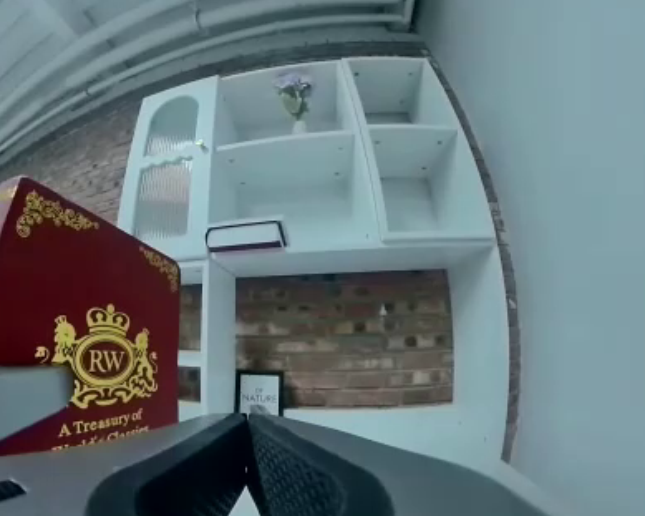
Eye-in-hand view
Question: how about pixel <344, 410>, is it farther than 1500 mm from the camera
A) No B) Yes
Answer: A

Question: Kindly provide the distance between pixel <344, 410> and pixel <35, 427>.
A) 1131 mm B) 1589 mm C) 805 mm D) 2232 mm
Answer: C

Question: I need the actual distance from pixel <229, 360> to pixel <189, 166>, not the on-screen one.
A) 585 mm B) 2670 mm C) 1250 mm D) 5701 mm
Answer: A

